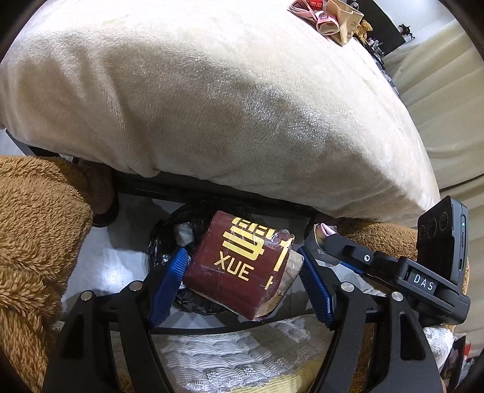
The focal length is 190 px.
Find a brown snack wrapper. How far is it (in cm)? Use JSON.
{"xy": [237, 266], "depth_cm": 9.8}
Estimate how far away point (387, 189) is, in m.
0.21
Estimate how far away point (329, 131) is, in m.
0.13
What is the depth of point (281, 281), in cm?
10.0
